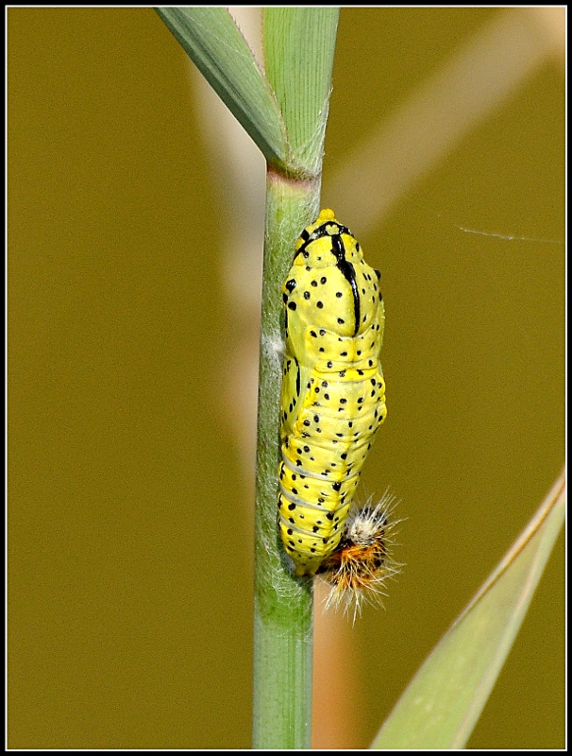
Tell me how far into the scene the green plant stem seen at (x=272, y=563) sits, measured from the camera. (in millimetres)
68 millimetres

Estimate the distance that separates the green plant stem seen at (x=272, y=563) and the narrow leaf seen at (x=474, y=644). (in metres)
0.016 metres

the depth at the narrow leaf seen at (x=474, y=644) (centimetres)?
7.4 centimetres

